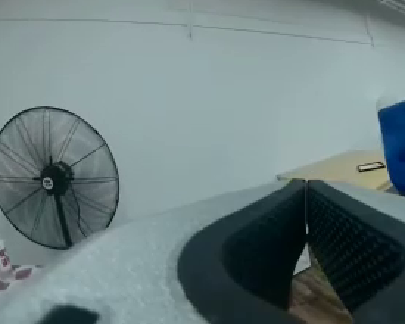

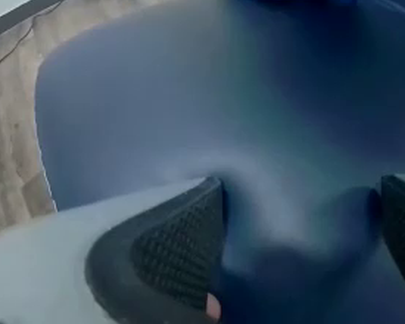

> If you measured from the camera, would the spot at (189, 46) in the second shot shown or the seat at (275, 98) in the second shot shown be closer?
seat at (275, 98) in the second shot shown
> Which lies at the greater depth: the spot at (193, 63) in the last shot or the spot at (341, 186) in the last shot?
spot at (193, 63) in the last shot
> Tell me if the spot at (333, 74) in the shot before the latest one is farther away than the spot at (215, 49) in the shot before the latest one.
Yes
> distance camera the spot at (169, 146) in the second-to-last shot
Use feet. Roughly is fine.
6
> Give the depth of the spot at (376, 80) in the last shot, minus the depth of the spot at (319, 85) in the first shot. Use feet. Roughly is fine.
-6
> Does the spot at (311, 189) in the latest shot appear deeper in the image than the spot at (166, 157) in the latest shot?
No
